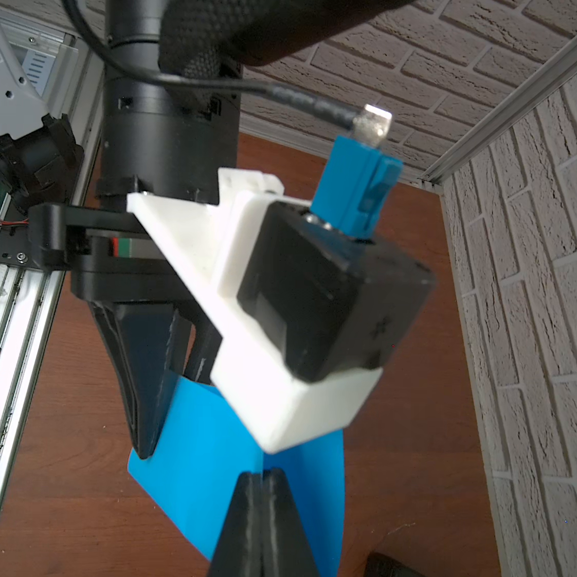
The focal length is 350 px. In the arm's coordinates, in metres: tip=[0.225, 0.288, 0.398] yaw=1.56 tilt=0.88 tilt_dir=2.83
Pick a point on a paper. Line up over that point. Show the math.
Paper: pixel (201, 472)
Where the gripper would land: (232, 478)
Gap right in the image ≈ -0.009 m
Gap up in the image ≈ 0.001 m
Image right, in the arm's axes = (cos(yaw), sin(yaw)) = (cos(1.56), sin(1.56)) = (0.011, 1.000)
Image up, in the arm's axes = (-sin(yaw), cos(yaw)) = (-1.000, 0.011)
Move = gap right × image right + gap up × image up = -0.009 × (0.011, 1.000) + 0.001 × (-1.000, 0.011) = (-0.001, -0.009) m
Target = tip + move = (0.225, 0.288) + (-0.001, -0.009) = (0.224, 0.279) m
Distance to move = √((-0.001)² + (-0.009)²) = 0.009 m
Lined up already (within 0.02 m)? 0.009 < 0.02, so yes
